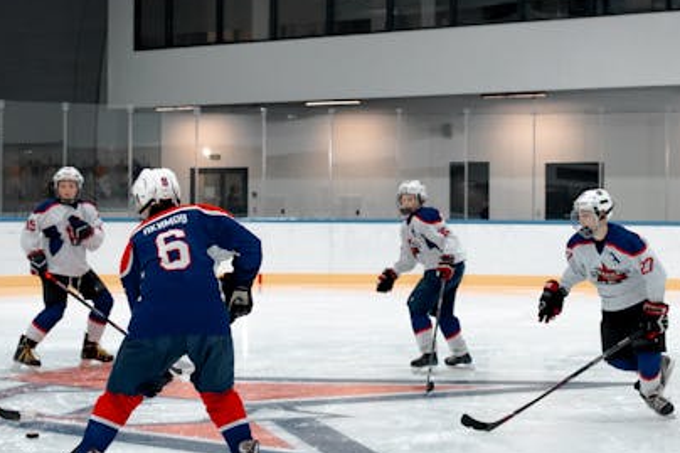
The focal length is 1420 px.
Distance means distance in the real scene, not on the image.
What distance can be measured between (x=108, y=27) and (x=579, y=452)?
1821 centimetres

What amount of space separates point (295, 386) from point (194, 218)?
3.20 meters

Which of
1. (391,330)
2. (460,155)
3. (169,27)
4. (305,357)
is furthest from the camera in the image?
(169,27)

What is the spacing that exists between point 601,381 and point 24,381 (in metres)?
3.25

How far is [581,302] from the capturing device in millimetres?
14217

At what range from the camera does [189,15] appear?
22.0m

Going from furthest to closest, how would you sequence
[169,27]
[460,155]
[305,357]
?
[169,27] → [460,155] → [305,357]

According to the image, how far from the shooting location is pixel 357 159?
1788 centimetres

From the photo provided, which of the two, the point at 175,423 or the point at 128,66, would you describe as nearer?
the point at 175,423

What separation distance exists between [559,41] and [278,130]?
3.89m

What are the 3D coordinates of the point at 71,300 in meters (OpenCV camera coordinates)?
(-2.56, 0.70, 13.53)

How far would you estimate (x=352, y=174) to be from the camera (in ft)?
58.4

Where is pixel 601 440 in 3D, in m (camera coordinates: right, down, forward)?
(1.12, 0.92, 6.14)

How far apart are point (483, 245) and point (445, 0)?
4724 mm

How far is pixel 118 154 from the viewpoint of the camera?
674 inches

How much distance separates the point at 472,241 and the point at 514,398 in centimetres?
920

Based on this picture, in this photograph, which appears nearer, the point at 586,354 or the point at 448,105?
the point at 586,354

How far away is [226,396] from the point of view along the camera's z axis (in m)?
4.71

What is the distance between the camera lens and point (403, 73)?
19922 millimetres

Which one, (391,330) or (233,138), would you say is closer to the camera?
(391,330)

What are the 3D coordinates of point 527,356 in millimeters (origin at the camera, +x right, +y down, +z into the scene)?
(1244, 858, 9464)

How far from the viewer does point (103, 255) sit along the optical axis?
16289 mm

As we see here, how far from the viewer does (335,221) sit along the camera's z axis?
55.6ft
